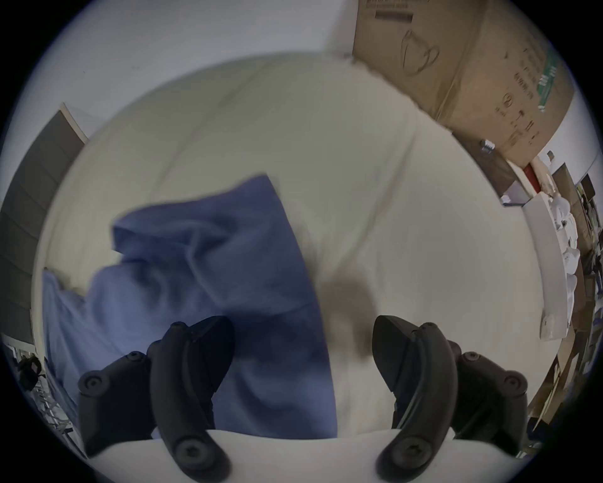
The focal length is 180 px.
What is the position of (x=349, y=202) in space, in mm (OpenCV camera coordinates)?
(37, -30, 134)

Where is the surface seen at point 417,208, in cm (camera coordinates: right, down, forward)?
(10.3, -3.0, 13.5)

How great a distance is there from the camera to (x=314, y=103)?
0.20 metres

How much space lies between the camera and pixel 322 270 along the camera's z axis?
0.11 m

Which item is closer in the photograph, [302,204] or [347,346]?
[347,346]

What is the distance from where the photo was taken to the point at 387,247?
0.12 m

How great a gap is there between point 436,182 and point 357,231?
12.1 centimetres

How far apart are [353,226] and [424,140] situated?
18.9 cm

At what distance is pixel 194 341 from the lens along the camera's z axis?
62 mm

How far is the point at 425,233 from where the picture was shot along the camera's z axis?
0.12 metres

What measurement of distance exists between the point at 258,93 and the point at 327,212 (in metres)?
0.24

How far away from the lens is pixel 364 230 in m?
0.12

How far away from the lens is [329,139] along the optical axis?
16.4cm

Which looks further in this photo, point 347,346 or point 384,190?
point 384,190

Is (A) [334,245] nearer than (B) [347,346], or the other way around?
(B) [347,346]

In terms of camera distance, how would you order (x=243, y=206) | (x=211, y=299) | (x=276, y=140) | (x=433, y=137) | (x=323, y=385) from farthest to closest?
(x=433, y=137)
(x=276, y=140)
(x=243, y=206)
(x=211, y=299)
(x=323, y=385)

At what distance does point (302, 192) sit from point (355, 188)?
4.5cm

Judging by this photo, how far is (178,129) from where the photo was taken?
7.16 inches

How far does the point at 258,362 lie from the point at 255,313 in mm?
32

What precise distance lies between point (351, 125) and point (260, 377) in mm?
252

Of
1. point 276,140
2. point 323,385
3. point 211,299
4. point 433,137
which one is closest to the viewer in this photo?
point 323,385

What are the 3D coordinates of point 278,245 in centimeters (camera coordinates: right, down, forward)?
(-1.6, 0.2, 12.0)

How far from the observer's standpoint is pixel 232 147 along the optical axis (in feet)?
0.52
